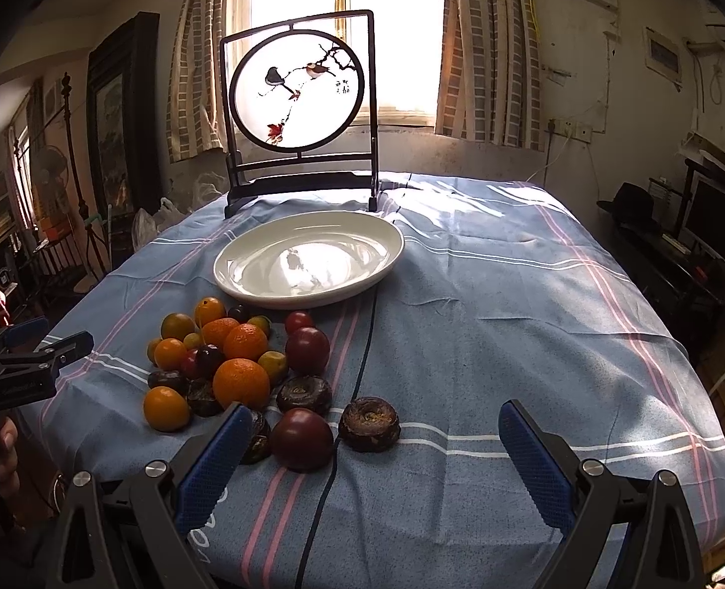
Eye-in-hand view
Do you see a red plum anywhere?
Yes.

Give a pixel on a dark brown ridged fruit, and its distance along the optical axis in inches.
(369, 422), 3.5 inches

